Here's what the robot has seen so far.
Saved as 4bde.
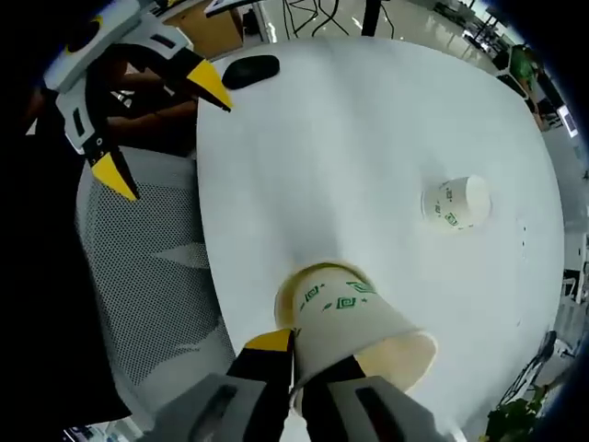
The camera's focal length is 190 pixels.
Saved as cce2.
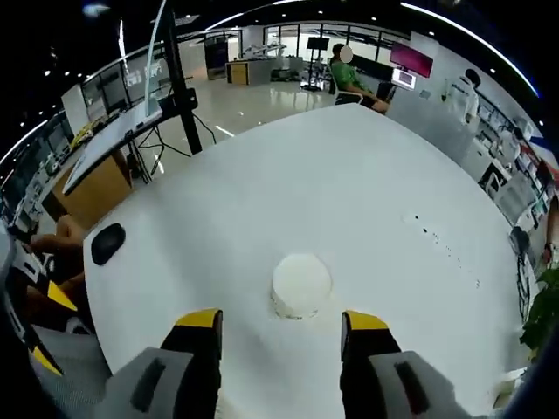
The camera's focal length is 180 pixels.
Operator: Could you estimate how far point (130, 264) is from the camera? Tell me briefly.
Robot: The depth at point (130, 264) is 23.5 centimeters.
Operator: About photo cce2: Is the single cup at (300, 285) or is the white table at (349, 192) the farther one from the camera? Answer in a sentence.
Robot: For the single cup at (300, 285) versus the white table at (349, 192), the deeper object is the white table.
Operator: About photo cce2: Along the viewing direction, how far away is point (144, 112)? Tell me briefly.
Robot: Point (144, 112) appears at a camera distance of 22.7 centimeters.
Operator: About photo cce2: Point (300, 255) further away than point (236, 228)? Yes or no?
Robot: No.
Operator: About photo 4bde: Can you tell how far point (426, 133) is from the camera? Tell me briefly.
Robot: The distance from the camera to point (426, 133) is 22.3 centimeters.
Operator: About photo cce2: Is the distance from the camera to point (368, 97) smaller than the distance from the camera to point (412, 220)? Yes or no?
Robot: No.
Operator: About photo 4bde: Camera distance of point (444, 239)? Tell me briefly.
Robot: Measured from the camera, point (444, 239) is 22.1 centimeters away.
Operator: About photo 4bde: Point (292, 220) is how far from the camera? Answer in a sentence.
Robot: By my estimate, point (292, 220) is 24.0 centimeters from the camera.
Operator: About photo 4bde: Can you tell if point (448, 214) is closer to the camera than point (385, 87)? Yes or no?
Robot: Yes.
